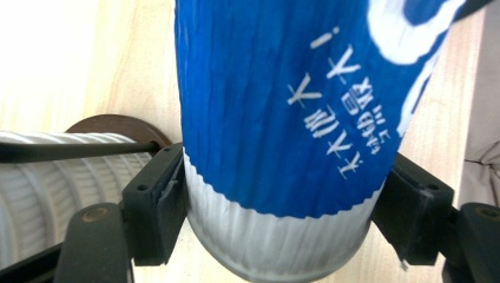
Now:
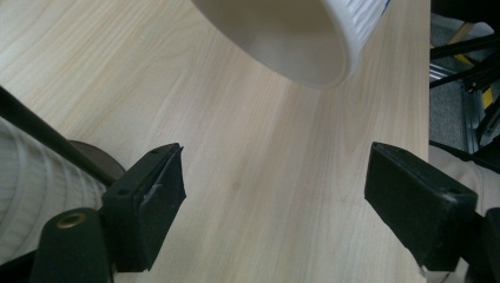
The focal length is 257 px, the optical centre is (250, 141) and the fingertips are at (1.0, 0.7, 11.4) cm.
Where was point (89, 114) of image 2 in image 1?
[105, 83]
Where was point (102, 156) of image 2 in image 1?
[131, 122]
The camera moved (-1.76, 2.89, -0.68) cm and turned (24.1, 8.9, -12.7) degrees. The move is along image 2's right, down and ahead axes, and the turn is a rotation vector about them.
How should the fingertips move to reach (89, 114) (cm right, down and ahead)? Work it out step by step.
In image 1: (105, 83)
Lens distortion: small
Without the rotation = (105, 83) rotated by (-24.1, -8.9, 12.7) degrees = (59, 154)
Disparity in y = 154 - 114 = 40 px
Pixels from centre = 154 - 141 = 13 px
Depth = (focal length * move down - pixels from centre * move ahead) / disparity = (257 * 2.89 - 13 * (-0.68)) / 40 = (742.73 - (-8.84)) / 40 = 751.57 / 40 = 18.8 cm
Right of the camera = (x - centre x) * depth / focal length = (89 - 250) * 18.8 / 257 = -11.8 cm
Down from the camera = (y - centre y) * depth / focal length = (114 - 141) * 18.8 / 257 = -2.0 cm
From the fingertips = (right, down, depth) - fingertips = (-11.8, -2.0, 18.8) - (1.0, 0.7, 11.4) = (-12.8, -2.7, 7.4) cm
Between the fingers? no
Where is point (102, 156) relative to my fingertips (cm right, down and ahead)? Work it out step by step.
In image 1: (131, 122)
Lens distortion: small
Without the rotation = (131, 122) rotated by (-24.1, -8.9, 12.7) degrees = (68, 201)
Disparity in y = 201 - 156 = 45 px
Pixels from centre = 201 - 141 = 60 px
Depth = (focal length * move down - pixels from centre * move ahead) / disparity = (257 * 2.89 - 60 * (-0.68)) / 45 = (742.73 - (-40.8)) / 45 = 783.53 / 45 = 17.4 cm
Right of the camera = (x - centre x) * depth / focal length = (102 - 250) * 17.4 / 257 = -10.0 cm
Down from the camera = (y - centre y) * depth / focal length = (156 - 141) * 17.4 / 257 = 1.0 cm
From the fingertips = (right, down, depth) - fingertips = (-10.0, 1.0, 17.4) - (1.0, 0.7, 11.4) = (-11.0, 0.3, 6.0) cm
Between the fingers? no
